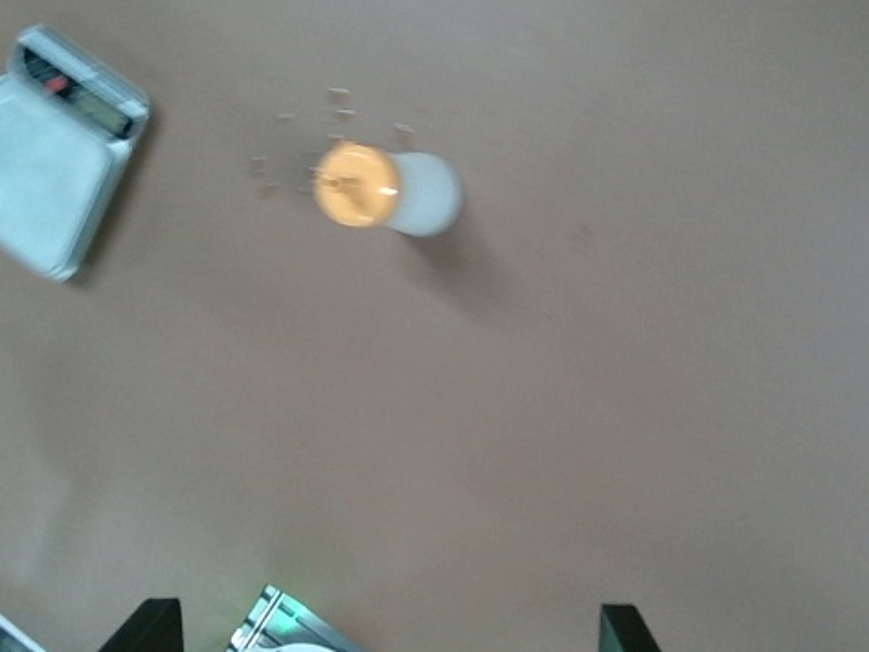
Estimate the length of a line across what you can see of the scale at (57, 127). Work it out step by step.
True span ≈ 20.3 cm
Edges: (0, 245), (90, 55)
Apparent span = √((90 - 0)² + (245 - 55)²) = 210 px
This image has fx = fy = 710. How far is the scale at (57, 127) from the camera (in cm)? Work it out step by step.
Distance = focal length × true span / apparent span = 710 × 20.3 / 210 = 68.6 cm
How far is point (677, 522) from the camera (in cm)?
62.2
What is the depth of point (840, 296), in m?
0.557
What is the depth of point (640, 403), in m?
0.610
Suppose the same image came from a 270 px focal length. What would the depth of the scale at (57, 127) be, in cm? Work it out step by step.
Distance = focal length × true span / apparent span = 270 × 20.3 / 210 = 26.1 cm
